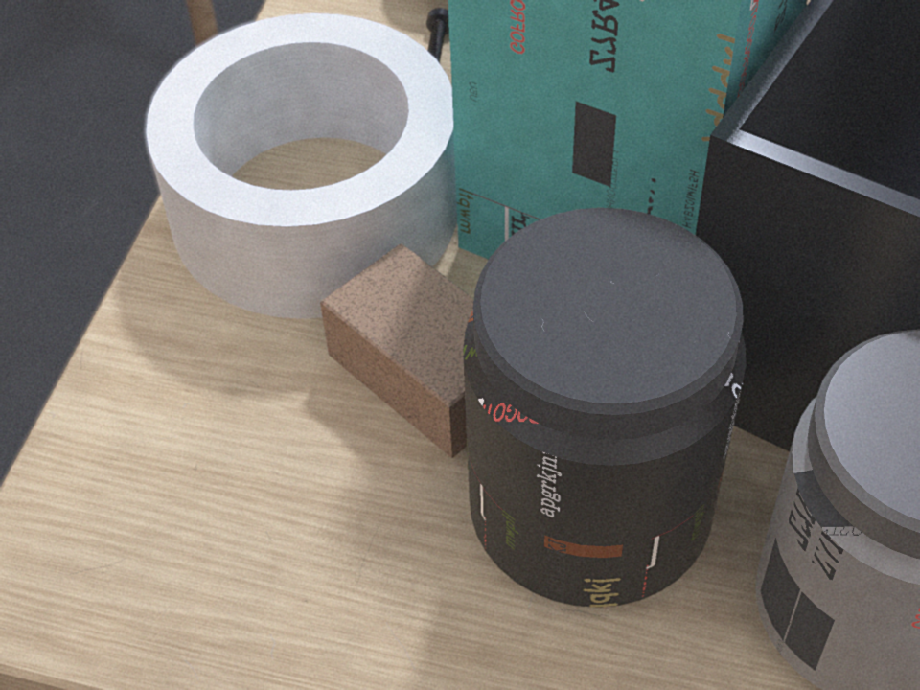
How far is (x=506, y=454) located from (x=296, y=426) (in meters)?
0.116

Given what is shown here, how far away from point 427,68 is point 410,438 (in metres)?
0.137

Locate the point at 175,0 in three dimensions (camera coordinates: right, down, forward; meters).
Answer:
(-0.368, -0.446, 1.844)

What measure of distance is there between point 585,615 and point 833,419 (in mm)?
113

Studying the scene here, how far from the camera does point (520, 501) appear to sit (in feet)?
1.289

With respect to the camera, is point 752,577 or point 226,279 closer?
point 752,577

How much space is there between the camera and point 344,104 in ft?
1.791

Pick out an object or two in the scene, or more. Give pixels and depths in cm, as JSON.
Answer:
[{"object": "jar", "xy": [600, 402], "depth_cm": 35.2}]

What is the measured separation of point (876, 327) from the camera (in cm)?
40.1

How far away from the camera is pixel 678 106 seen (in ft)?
1.370

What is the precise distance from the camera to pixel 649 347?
14.27 inches

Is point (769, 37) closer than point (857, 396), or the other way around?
point (857, 396)

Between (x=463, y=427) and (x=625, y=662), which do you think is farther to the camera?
(x=463, y=427)

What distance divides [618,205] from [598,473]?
4.84 inches

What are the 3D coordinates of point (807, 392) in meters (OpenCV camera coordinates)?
(0.107, 0.015, 0.438)

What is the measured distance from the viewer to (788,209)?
388mm

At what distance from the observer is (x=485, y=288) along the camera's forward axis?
37.6cm

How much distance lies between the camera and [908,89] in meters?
0.565
